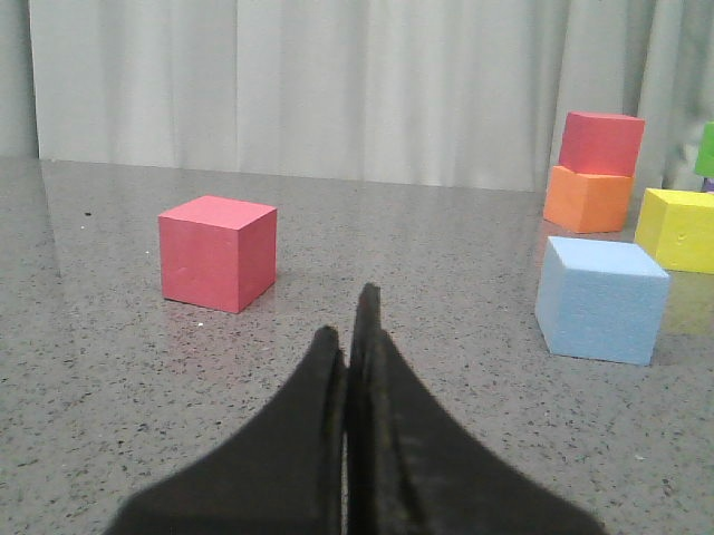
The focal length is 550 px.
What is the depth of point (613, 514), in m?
0.223
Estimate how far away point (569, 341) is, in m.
0.337
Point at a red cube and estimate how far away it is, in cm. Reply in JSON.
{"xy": [216, 240], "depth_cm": 35.7}
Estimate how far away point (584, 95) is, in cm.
72.7
